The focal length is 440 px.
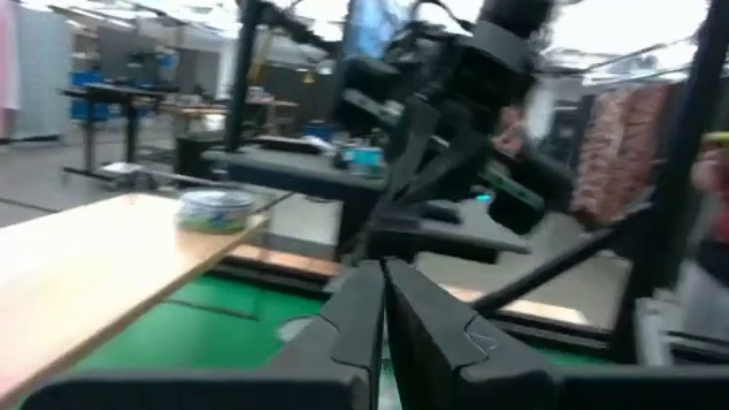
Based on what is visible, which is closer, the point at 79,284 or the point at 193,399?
the point at 193,399

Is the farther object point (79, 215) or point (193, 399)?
point (79, 215)

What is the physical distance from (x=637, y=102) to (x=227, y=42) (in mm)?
3802

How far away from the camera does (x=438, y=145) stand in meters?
0.33

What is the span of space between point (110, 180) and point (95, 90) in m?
0.79

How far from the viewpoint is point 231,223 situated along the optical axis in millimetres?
482

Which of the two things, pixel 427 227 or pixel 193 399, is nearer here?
pixel 193 399

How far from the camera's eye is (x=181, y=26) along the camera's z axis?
14.490ft

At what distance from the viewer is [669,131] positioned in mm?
589

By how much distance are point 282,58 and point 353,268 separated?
4.09 meters

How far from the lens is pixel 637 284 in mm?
625

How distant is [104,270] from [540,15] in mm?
400

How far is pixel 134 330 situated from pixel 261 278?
21.6 centimetres

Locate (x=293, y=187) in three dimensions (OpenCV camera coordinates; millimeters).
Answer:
(-169, -41, 1019)

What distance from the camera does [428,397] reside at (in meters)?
0.07

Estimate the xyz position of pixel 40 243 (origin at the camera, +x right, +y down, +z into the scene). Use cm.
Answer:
(-29.0, 3.5, 37.3)

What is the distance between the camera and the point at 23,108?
4.12 meters

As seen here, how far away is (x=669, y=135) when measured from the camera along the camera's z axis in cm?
58.9

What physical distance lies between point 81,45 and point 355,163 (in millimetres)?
4808

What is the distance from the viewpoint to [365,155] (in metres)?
1.01

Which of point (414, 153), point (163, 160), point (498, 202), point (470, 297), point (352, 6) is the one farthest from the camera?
point (163, 160)

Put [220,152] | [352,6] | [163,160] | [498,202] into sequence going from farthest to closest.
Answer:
1. [163,160]
2. [220,152]
3. [352,6]
4. [498,202]

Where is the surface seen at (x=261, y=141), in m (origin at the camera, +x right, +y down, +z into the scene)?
(-0.296, -0.180, 1.228)
